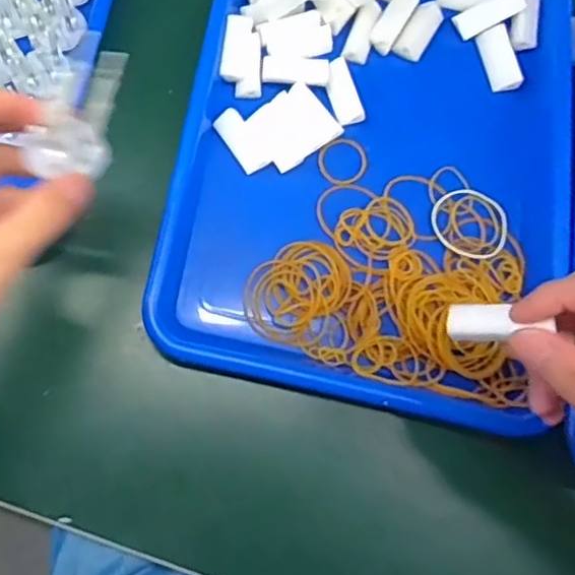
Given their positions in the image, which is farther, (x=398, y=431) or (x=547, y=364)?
(x=398, y=431)

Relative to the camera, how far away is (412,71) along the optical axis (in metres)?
0.462

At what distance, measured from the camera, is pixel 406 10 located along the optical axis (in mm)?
453

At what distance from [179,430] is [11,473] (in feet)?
0.349

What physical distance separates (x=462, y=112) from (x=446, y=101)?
0.014m

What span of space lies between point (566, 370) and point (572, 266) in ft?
0.464

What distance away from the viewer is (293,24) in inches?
17.25

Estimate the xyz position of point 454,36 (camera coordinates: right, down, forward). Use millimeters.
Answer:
(122, -188, 469)

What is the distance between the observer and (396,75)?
46.1cm

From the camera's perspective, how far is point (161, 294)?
0.380 metres

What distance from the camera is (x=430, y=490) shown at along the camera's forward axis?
0.426 meters

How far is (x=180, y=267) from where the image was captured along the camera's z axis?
1.284 ft

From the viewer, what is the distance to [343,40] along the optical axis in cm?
44.6

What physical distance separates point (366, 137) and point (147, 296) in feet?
0.625

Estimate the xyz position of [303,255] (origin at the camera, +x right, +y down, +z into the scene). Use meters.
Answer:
(0.008, -0.023, 0.415)

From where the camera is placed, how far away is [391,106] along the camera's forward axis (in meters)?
0.455

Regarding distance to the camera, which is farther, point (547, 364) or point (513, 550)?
point (513, 550)

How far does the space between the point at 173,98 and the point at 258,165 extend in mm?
83

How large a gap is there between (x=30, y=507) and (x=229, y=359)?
14.6 cm

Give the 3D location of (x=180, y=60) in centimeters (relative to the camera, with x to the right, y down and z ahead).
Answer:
(-7.8, -16.9, 43.6)

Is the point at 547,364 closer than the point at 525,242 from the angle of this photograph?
Yes
